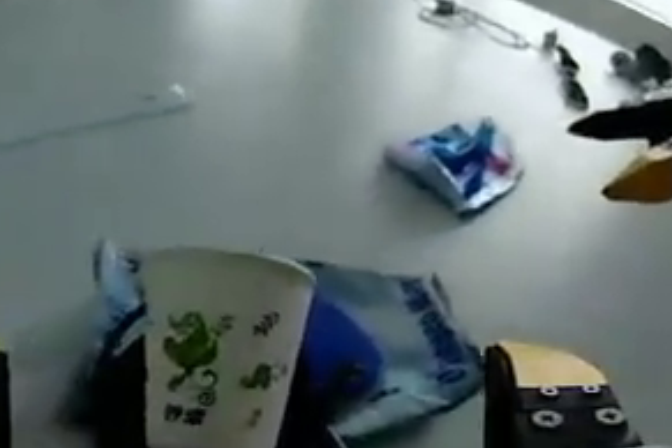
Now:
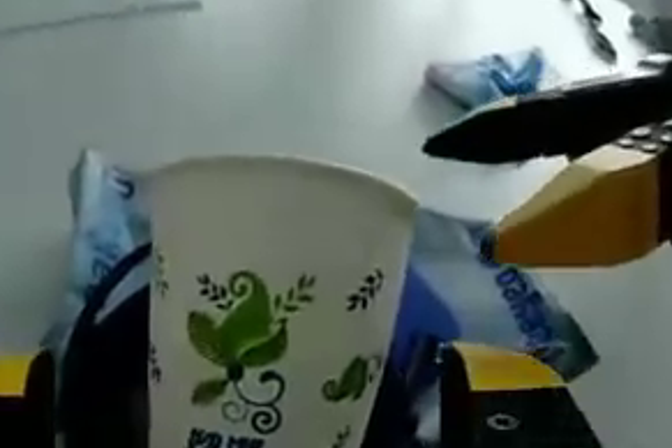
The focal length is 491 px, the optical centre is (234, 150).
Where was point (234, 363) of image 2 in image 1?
[189, 365]
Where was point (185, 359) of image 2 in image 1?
[163, 364]
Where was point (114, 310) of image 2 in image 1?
[127, 347]
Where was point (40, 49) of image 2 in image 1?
[63, 154]
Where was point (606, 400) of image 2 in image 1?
hidden
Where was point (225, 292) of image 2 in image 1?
[182, 324]
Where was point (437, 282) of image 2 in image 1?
[365, 323]
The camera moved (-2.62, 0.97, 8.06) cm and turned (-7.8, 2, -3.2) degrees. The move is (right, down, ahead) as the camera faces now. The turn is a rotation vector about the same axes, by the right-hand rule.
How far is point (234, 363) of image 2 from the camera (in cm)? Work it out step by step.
Same point in image 1: (189, 365)
Lens distortion: too large to triangulate
Depth by eye ≈ 9.6 cm
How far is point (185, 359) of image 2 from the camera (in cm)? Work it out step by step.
Same point in image 1: (163, 364)
Lens distortion: too large to triangulate
Depth by eye ≈ 10.0 cm
